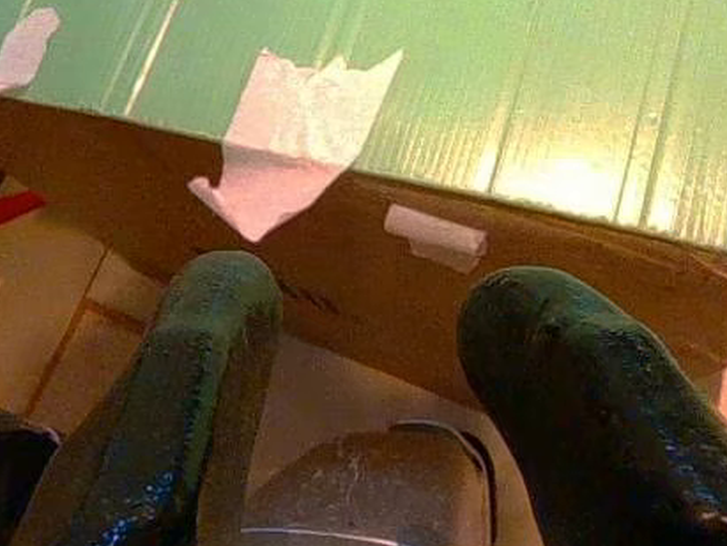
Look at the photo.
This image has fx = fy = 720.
> Which object lies further away from the lens, point column 386, row 419 or point column 209, row 341?
Point column 386, row 419 is the farther one.
> Which is at less depth: point column 393, row 30 or point column 524, row 329?
Point column 524, row 329 is in front.
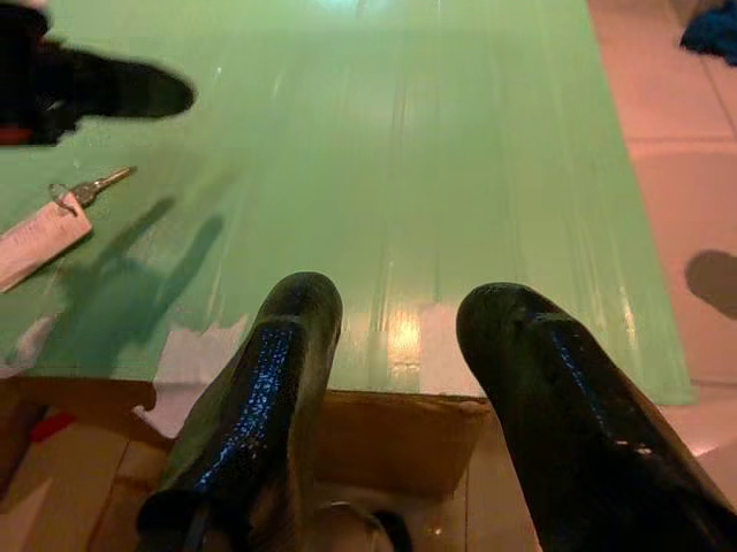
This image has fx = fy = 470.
> Which object lies further away from the lens, point column 469, row 277 or point column 443, row 142?
Point column 443, row 142 is the farther one.
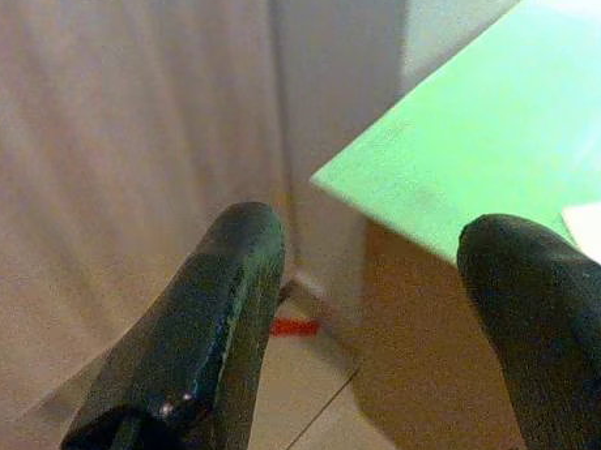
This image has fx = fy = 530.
> Which object lies further away from the lens, point column 141, row 232 or point column 34, row 18?
Point column 141, row 232 is the farther one.
